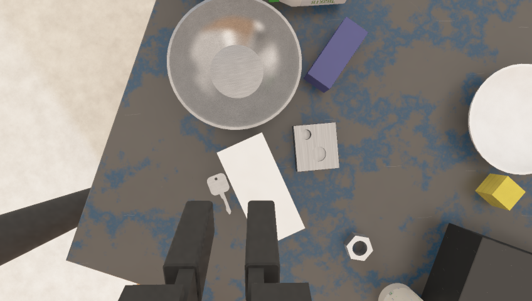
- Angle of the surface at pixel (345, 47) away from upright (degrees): 90 deg
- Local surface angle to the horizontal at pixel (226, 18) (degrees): 48 deg
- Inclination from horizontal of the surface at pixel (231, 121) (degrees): 57 deg
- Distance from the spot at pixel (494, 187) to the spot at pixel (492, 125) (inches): 3 inches
